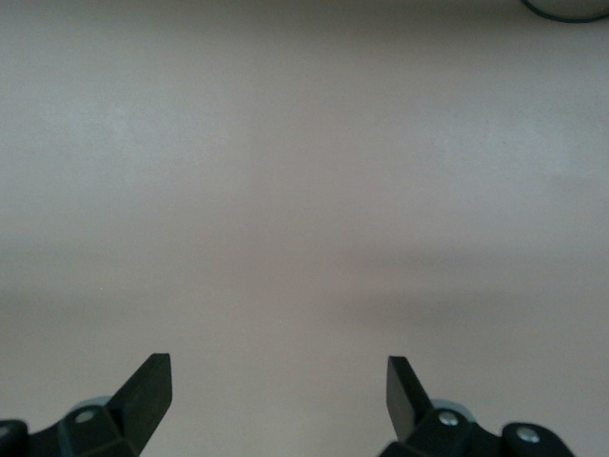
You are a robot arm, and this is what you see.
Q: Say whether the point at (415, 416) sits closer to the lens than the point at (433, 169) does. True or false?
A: True.
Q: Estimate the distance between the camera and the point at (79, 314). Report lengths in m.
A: 0.568
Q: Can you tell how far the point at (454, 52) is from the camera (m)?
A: 0.537
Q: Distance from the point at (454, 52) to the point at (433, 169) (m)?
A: 0.172
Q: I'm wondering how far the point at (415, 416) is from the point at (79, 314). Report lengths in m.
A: 0.602
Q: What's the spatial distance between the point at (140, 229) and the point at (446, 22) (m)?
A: 0.547
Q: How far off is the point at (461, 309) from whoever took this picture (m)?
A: 0.593
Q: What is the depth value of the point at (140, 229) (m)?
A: 0.554
